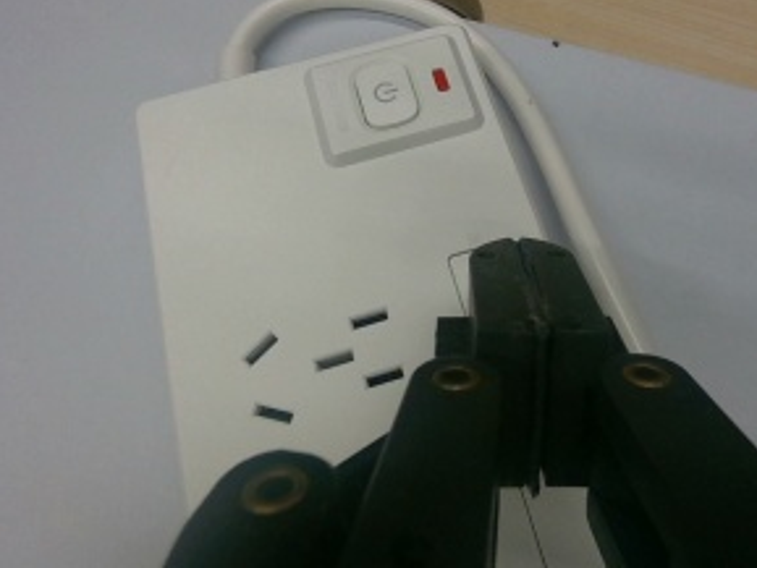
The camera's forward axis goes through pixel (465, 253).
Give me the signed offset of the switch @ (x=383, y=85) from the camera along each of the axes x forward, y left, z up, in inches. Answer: (5.4, 0.8, 1.6)
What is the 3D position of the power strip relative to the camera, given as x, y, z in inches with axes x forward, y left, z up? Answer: (5.2, 1.2, 0.7)
